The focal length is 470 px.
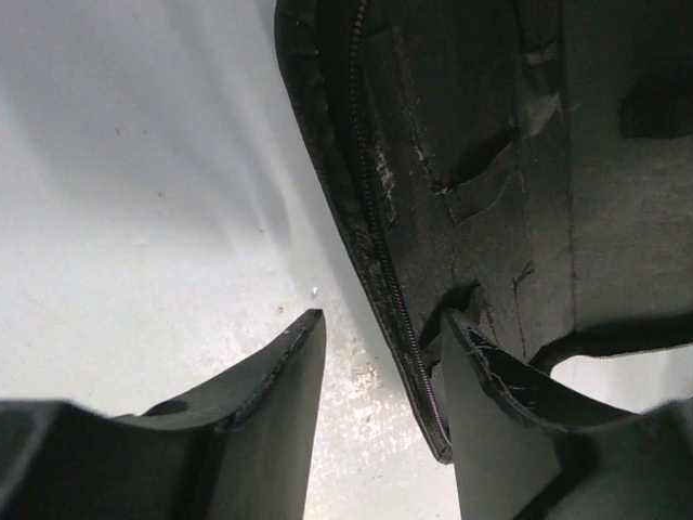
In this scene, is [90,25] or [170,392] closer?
[90,25]

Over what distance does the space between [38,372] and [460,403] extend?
126mm

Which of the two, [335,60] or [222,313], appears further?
[222,313]

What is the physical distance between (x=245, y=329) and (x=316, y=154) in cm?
7.0

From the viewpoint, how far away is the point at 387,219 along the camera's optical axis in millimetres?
150

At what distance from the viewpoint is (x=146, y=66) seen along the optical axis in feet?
0.404

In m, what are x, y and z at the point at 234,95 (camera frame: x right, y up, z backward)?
(-0.031, 0.046, -0.134)

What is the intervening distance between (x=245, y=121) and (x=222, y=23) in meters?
0.026

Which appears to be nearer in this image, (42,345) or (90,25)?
(90,25)

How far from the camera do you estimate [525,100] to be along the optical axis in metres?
0.162

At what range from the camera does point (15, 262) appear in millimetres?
133

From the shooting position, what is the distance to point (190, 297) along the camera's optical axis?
15.7 cm

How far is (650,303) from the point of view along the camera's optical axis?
22.0 cm

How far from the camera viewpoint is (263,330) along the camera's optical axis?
0.173 m

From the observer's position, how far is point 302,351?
11.7cm

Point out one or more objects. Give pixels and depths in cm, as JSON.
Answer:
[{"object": "pouch", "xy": [629, 217], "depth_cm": 19.5}]

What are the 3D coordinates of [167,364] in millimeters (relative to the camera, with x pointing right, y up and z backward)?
(-61, -36, -164)

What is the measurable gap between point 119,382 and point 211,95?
9.9 centimetres
